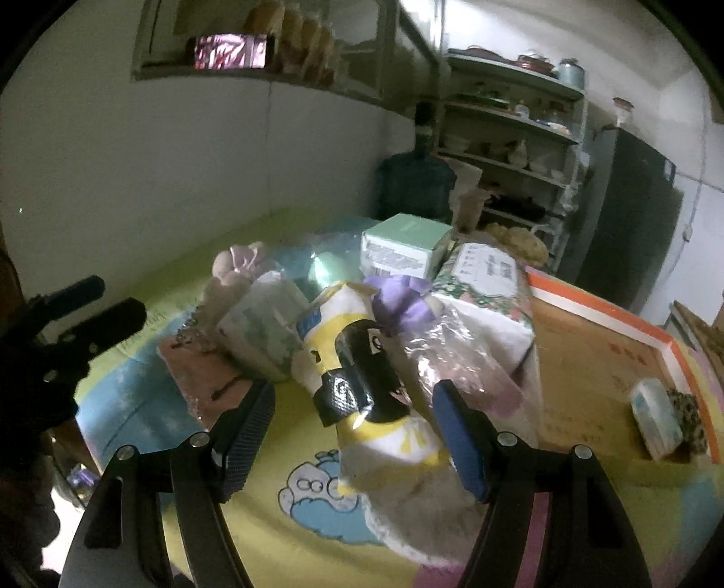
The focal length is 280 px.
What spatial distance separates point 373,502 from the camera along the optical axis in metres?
0.11

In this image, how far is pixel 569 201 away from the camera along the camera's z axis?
4.335 ft

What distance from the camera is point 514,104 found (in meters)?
1.38

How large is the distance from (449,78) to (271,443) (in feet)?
7.71

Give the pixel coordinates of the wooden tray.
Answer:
(602, 357)

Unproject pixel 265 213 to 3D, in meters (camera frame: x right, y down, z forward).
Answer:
(-0.169, -0.178, 0.482)

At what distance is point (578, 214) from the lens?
57.93 inches

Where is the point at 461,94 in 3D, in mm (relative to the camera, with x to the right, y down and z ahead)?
(698, -1421, 1343)

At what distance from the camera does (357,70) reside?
711 mm

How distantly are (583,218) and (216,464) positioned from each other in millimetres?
2214

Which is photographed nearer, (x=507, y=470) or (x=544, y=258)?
(x=507, y=470)

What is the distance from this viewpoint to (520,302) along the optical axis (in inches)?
7.05

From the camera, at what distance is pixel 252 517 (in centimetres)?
10.5

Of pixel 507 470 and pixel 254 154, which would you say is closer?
pixel 507 470

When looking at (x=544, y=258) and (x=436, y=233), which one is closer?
(x=436, y=233)

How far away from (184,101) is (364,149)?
0.62m

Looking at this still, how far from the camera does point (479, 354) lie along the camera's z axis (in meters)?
0.15

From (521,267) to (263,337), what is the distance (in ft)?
0.79
